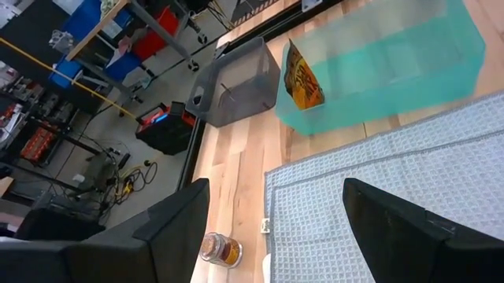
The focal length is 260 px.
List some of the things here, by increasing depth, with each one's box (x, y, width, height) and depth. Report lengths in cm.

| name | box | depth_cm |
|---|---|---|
| gray quilted cloth | [265, 94, 239, 189] | 27.6 |
| glass spice jar | [199, 233, 44, 35] | 34.8 |
| brown snack bag | [284, 39, 40, 71] | 38.7 |
| teal plastic bin | [276, 0, 209, 135] | 41.2 |
| gray plastic bin | [186, 38, 94, 89] | 61.5 |
| black red toolbox | [135, 101, 60, 54] | 207.8 |
| blue plastic bin | [61, 0, 71, 42] | 258.8 |
| red plastic bin | [132, 7, 48, 54] | 302.7 |
| blue plastic bin | [50, 57, 32, 31] | 319.3 |

